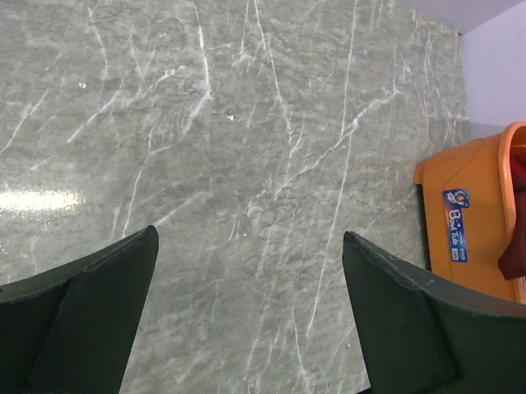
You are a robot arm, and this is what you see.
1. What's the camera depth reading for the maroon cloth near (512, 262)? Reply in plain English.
The range from the camera to the maroon cloth near (512, 262) is 42.6 centimetres.
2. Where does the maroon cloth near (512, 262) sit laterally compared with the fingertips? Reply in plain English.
Laterally, the maroon cloth near (512, 262) lies away from the gripper tips by 34.0 centimetres right.
